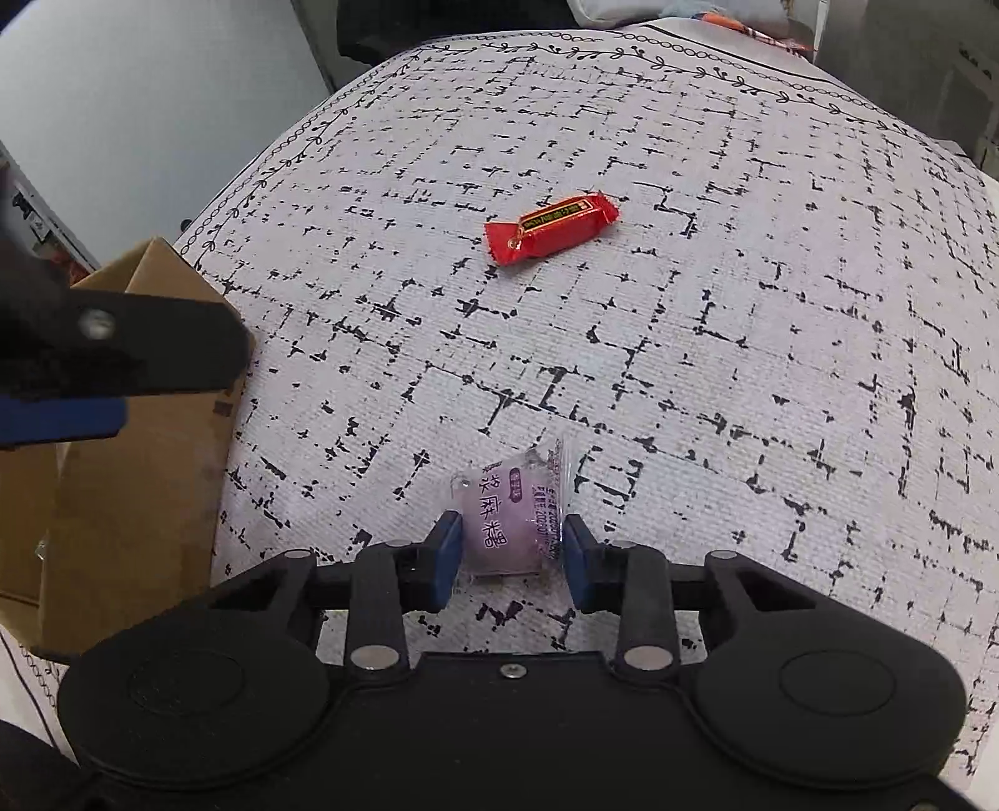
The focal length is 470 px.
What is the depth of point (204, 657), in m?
0.047
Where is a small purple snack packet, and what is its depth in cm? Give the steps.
Pixel: (507, 521)
Edge pixels: (498, 462), (539, 572)
Size in pixels = sqrt((539 - 498)**2 + (572 - 462)**2) = 117 px
Actual size ~ 3.6 cm
Distance = focal length * actual size / size in pixels = 470 * 3.6 / 117 = 14.5 cm
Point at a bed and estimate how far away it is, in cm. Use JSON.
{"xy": [717, 325], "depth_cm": 18.9}
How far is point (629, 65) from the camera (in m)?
0.318
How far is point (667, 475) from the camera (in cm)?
16.4
